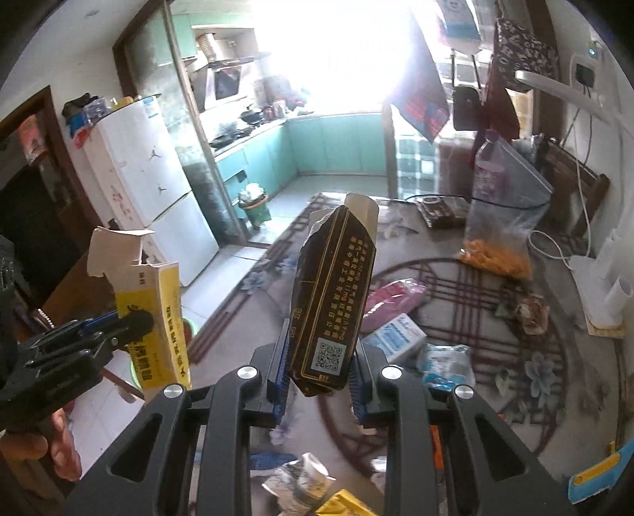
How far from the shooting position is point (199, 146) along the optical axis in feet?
4.743

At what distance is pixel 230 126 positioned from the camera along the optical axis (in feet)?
7.684

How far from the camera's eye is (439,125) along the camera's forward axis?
78.9 cm

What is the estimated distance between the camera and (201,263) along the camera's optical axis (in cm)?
184.6

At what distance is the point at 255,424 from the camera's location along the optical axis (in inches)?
2.70

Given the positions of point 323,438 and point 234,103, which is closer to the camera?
point 323,438

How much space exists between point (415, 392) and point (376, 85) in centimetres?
302.0

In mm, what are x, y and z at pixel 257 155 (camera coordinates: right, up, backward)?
(-601, 1111, -2196)

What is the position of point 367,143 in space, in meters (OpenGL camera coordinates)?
(0.521, 1.307, -2.302)

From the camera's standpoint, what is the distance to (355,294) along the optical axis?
10.2 cm

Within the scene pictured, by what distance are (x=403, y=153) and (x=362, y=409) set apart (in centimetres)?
115.2

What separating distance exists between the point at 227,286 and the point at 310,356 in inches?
67.18

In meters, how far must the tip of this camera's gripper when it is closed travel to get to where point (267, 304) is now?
0.342

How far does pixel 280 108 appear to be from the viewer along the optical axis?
2549 mm

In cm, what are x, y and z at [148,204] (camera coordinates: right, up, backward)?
(-114.3, 42.5, -130.9)

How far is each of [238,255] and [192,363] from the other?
63.52 inches

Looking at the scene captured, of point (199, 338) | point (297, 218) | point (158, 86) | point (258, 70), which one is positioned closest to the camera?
point (199, 338)

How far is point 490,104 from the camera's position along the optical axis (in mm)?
555

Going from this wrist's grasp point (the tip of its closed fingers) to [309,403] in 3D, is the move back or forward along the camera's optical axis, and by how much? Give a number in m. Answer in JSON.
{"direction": "forward", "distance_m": 0.174}

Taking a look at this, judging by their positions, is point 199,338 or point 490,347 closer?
point 490,347

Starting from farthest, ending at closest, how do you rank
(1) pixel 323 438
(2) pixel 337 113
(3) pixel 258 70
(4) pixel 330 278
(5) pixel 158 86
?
(3) pixel 258 70, (2) pixel 337 113, (5) pixel 158 86, (1) pixel 323 438, (4) pixel 330 278

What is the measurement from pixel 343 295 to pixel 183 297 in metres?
1.908

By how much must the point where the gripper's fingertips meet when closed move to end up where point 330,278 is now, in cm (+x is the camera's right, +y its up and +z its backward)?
(0.4, 3.2, 3.0)

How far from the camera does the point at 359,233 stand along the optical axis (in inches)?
4.09

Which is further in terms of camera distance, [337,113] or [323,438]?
[337,113]

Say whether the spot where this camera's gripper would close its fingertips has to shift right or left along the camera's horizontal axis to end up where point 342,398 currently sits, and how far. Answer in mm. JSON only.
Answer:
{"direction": "right", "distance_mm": 33}

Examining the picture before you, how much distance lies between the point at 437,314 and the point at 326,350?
1.107ft
